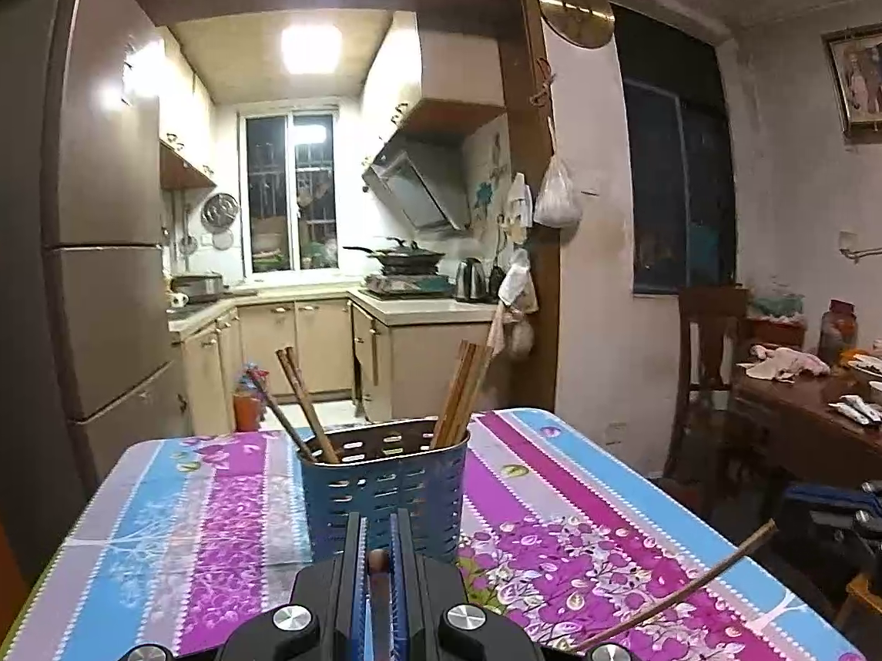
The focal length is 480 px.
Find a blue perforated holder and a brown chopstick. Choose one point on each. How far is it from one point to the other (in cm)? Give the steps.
Blue perforated holder: pixel (387, 471), depth ≈ 38.1 cm
Brown chopstick: pixel (301, 394), depth ≈ 40.5 cm
Offset across the image ≈ 9.6 cm
Depth offset = 40.5 − 38.1 = 2.4 cm
Straight-line distance = √(offset across the image² + depth offset²) = √(9.6² + 2.4²) = 9.9 cm
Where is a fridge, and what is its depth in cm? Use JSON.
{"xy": [28, 127], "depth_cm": 64.3}
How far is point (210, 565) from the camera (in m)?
0.459
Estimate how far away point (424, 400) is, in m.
1.937
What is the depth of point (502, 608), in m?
0.389
